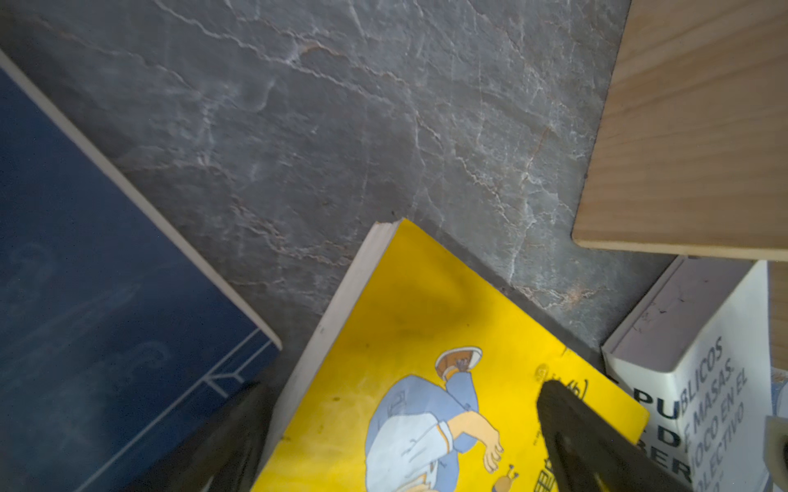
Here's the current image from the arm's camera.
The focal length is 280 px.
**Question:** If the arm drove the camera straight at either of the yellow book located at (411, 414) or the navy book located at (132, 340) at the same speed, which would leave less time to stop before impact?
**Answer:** The navy book

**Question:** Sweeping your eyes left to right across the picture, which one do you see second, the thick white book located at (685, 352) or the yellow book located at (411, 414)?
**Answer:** The thick white book

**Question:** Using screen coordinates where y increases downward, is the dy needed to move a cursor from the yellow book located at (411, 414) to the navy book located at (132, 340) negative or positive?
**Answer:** Negative

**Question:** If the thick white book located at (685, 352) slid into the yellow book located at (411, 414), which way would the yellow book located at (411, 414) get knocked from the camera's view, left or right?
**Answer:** Left

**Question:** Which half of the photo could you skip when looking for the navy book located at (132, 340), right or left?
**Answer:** Right

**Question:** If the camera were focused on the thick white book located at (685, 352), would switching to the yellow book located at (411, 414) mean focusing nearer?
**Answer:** Yes

